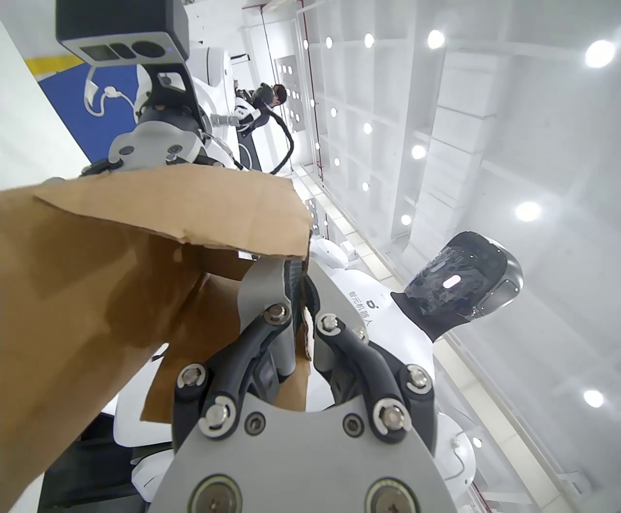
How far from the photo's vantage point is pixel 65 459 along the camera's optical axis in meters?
0.591

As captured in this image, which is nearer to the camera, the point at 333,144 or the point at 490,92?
the point at 490,92

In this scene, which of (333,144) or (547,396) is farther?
(333,144)

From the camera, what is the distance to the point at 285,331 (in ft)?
0.284

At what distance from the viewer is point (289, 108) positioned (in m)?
7.319

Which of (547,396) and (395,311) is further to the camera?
(547,396)

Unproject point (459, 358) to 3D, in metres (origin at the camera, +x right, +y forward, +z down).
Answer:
(3.145, 4.520, 1.920)

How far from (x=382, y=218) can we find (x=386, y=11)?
4001 millimetres

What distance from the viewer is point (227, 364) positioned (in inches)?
2.72

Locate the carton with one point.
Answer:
(97, 272)

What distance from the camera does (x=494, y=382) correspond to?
159.27 inches

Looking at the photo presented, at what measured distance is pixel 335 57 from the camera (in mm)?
5390

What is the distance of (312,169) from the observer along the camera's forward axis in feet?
26.701

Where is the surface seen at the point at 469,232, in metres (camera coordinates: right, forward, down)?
(0.376, 0.509, -0.067)

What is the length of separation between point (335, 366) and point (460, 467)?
43.0 cm

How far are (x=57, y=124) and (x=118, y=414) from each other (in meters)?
0.648

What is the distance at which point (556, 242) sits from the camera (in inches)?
105.42

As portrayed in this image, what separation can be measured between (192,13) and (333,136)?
4472 millimetres
